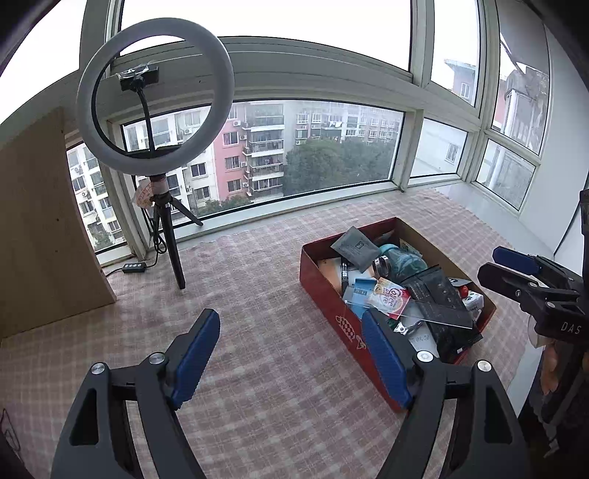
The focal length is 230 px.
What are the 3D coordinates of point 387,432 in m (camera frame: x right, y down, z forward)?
(0.137, 0.258, 0.220)

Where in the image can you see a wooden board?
[40,228]

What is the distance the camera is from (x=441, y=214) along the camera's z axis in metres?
0.687

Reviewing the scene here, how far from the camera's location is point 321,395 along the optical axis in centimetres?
27.3

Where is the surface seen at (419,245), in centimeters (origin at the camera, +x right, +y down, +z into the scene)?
(27.4, -1.0, 43.0)

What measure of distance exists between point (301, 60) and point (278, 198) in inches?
15.20

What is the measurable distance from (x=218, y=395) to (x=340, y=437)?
0.590ft

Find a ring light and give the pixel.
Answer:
[154, 96]

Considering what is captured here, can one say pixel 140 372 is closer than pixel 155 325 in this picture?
Yes

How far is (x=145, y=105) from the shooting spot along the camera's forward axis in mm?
237

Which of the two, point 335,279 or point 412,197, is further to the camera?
point 412,197

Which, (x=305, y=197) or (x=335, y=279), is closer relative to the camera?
(x=335, y=279)

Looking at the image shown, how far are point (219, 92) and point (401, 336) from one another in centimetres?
33.0

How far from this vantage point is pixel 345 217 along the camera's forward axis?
0.622 meters

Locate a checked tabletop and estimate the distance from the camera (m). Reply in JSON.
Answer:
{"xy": [257, 331], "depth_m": 0.352}

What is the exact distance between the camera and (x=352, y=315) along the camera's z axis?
0.285m

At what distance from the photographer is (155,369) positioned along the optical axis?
6.4 cm

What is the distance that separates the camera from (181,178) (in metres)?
0.472

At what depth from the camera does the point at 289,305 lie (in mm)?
395

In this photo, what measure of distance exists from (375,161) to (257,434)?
82.2 centimetres
